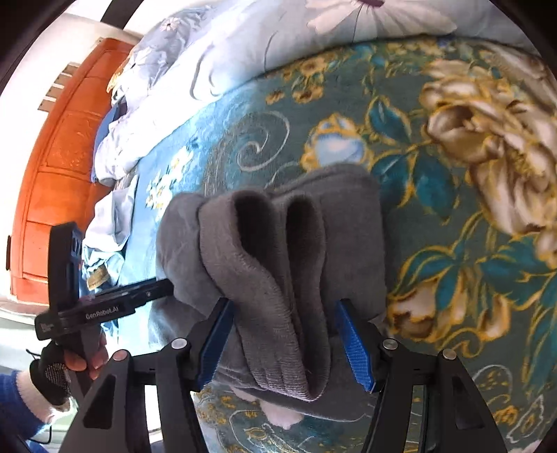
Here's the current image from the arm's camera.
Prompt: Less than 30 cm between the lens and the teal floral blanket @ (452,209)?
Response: Yes.

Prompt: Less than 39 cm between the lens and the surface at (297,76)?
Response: Yes.

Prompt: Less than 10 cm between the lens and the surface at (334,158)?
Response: No.

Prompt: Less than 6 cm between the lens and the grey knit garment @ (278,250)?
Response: No.

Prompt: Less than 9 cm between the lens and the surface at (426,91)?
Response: No.

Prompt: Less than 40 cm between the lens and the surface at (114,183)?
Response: No.

